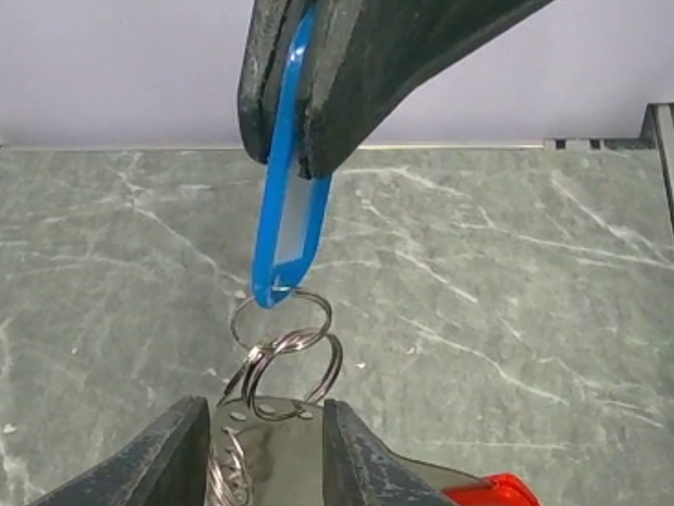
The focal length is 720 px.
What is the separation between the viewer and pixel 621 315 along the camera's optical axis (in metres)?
0.499

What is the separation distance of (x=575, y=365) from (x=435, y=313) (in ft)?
0.333

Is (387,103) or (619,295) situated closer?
(387,103)

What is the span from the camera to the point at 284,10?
0.105 m

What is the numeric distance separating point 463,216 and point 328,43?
50.9 centimetres

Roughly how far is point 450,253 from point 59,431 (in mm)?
317

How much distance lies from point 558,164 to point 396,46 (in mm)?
550

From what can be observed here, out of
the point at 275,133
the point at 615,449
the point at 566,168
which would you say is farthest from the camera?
the point at 566,168

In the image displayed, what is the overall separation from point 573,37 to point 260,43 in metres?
0.604

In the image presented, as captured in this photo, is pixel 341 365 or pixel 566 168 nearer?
pixel 341 365

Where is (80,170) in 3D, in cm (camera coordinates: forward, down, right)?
(72.6, -8.3, -26.0)

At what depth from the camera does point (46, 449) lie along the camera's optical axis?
0.465 metres

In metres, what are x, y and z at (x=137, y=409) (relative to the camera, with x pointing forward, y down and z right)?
(0.483, 0.108, -0.138)

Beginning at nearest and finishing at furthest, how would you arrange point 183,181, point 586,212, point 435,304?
point 435,304, point 586,212, point 183,181

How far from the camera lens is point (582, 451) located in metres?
0.422

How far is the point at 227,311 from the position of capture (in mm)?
546

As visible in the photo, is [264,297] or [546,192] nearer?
[264,297]

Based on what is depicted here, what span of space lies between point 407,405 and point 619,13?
38.9cm

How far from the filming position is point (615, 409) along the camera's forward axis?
1.451 ft

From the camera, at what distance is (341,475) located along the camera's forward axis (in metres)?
0.099

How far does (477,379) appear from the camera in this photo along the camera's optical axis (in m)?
0.471

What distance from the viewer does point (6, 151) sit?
0.779 metres

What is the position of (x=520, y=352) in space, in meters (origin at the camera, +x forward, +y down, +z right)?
(0.485, 0.067, 0.122)
